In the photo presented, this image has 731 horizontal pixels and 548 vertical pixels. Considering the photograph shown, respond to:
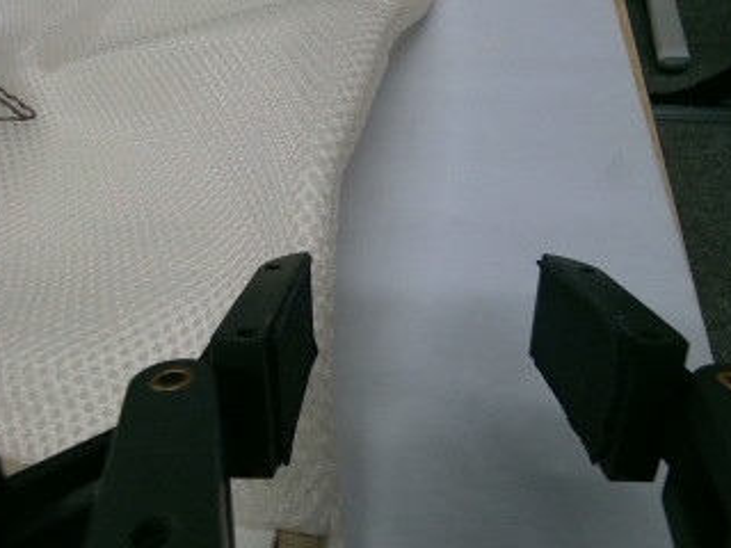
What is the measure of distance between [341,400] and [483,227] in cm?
7.3

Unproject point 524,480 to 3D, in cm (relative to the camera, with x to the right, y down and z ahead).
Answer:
(4.0, 5.2, 12.3)

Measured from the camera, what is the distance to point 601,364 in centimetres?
7.7

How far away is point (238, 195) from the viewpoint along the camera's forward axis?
186 mm

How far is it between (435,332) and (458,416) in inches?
1.02

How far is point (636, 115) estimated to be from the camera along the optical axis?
18.3cm

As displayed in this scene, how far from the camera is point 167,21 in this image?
0.846 feet

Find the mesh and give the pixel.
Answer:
[106,229]

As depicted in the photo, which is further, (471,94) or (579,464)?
(471,94)

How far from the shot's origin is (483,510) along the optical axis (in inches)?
4.74

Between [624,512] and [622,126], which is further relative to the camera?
[622,126]

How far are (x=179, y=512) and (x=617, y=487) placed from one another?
0.110 metres

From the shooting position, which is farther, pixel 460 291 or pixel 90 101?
pixel 90 101

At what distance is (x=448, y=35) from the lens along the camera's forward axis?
225 millimetres

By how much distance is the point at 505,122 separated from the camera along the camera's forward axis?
0.623ft

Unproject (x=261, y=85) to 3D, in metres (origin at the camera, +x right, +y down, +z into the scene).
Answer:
(-0.045, -0.081, 0.215)

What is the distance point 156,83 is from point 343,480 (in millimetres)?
196

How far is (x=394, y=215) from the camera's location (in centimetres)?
17.2
